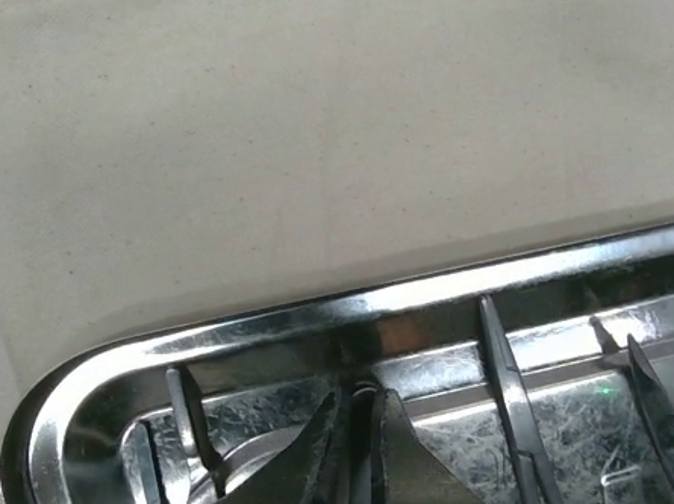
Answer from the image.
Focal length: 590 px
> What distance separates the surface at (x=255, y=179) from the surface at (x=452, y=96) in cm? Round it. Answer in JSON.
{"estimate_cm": 5}
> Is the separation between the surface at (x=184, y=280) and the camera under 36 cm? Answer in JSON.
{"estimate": true}
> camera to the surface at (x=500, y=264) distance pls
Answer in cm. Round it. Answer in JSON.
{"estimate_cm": 14}
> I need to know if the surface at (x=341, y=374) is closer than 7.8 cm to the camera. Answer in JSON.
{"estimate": false}
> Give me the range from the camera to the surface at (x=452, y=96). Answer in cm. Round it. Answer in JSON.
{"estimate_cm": 14}
